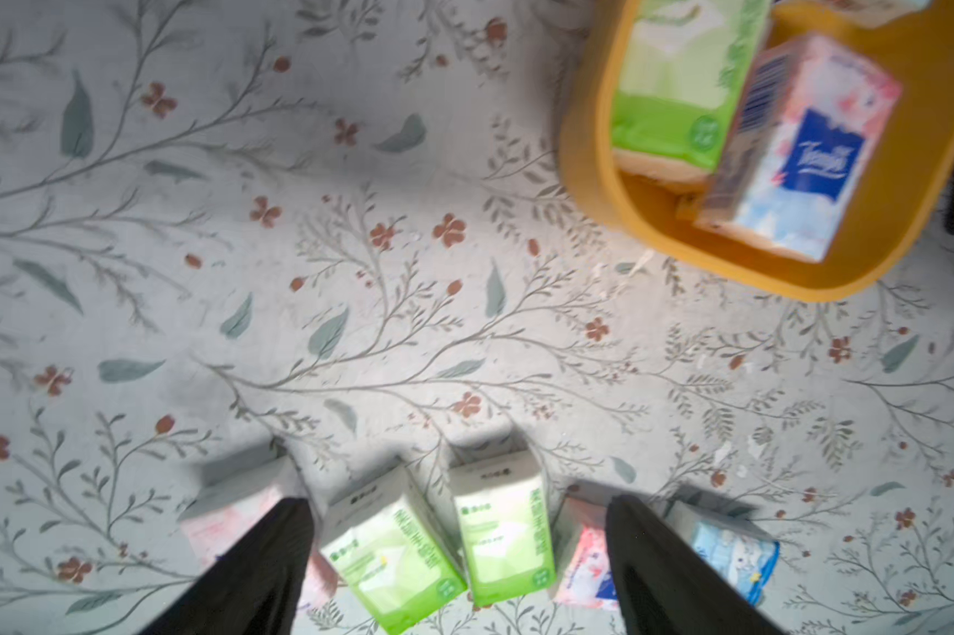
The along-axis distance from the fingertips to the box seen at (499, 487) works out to 7.5 cm.
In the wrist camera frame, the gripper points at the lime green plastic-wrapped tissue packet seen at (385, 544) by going down.
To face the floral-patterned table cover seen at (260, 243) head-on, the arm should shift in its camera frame up.
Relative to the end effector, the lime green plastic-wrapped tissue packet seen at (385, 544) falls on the left.
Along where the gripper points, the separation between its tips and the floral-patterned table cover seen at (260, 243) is 11.8 cm.
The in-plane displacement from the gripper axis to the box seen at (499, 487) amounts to 2.5 cm to the right and 8.5 cm down.
